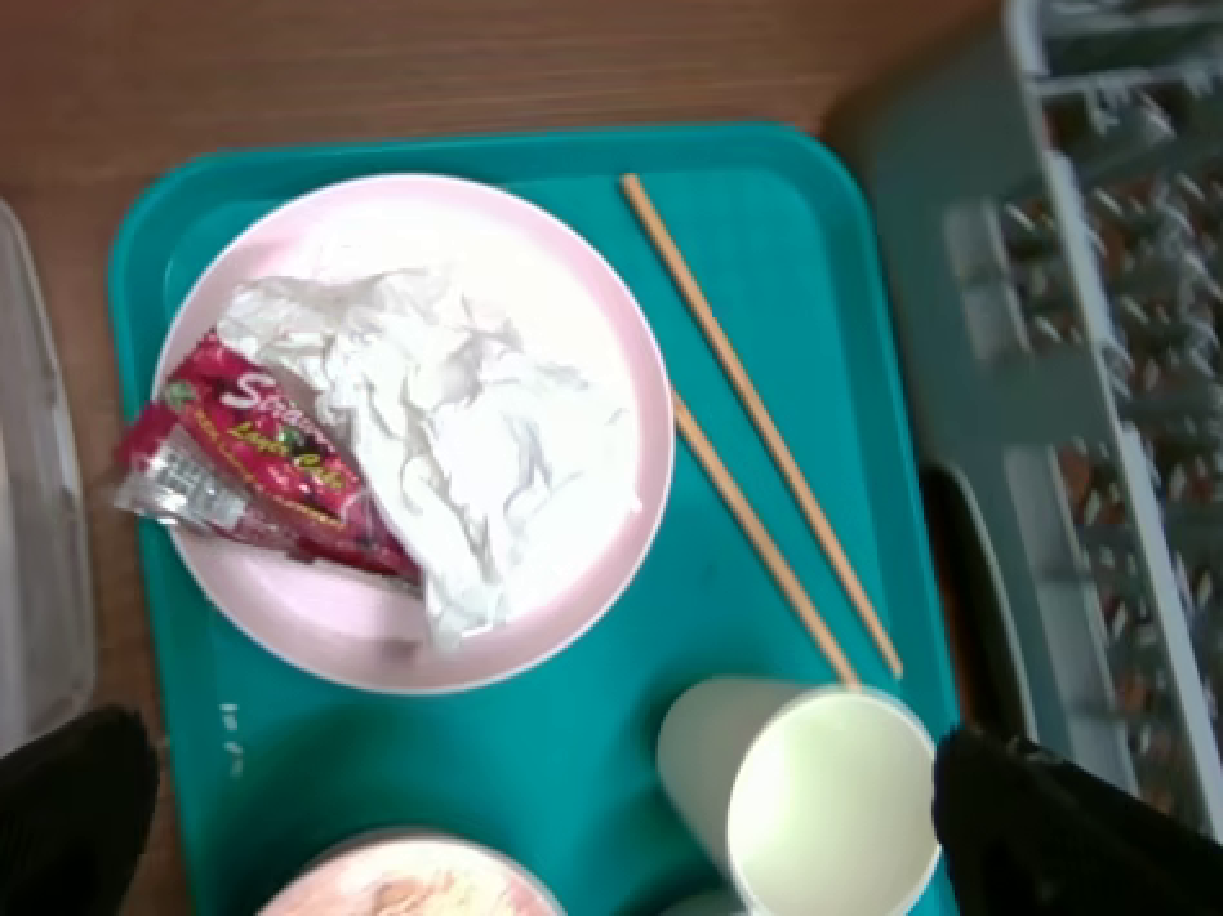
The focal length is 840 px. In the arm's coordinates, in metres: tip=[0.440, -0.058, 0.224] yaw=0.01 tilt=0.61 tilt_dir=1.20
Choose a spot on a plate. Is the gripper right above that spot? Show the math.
Plate: at (326, 617)
Where the gripper would land: (394, 606)
Offset right in the picture ≈ -0.025 m
Offset up in the picture ≈ -0.005 m
Picture right, in the arm's axes = (cos(yaw), sin(yaw)) = (cos(0.01), sin(0.01)) = (1.000, 0.010)
Picture up, in the arm's axes = (-sin(yaw), cos(yaw)) = (-0.010, 1.000)
Move = offset right · picture right + offset up · picture up = -0.025 · (1.000, 0.010) + (-0.005) · (-0.010, 1.000) = (-0.025, -0.005) m
New position = tip + move = (0.440, -0.058) + (-0.025, -0.005) = (0.415, -0.063) m
Length of the move = √((-0.025)² + (-0.005)²) = 0.025 m
Lined up (within 0.02 m)? 0.025 ≥ 0.02, so no
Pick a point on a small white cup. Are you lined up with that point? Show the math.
Small white cup: at (795, 765)
Where the gripper would land: (394, 606)
Offset right in the picture ≈ 0.121 m
Offset up in the picture ≈ -0.046 m
Picture right, in the arm's axes = (cos(yaw), sin(yaw)) = (cos(0.01), sin(0.01)) = (1.000, 0.010)
Picture up, in the arm's axes = (-sin(yaw), cos(yaw)) = (-0.010, 1.000)
Move = offset right · picture right + offset up · picture up = 0.121 · (1.000, 0.010) + (-0.046) · (-0.010, 1.000) = (0.121, -0.045) m
New position = tip + move = (0.440, -0.058) + (0.121, -0.045) = (0.561, -0.103) m
Length of the move = √(0.121² + (-0.045)²) = 0.129 m
Lined up (within 0.02 m)? 0.129 ≥ 0.02, so no
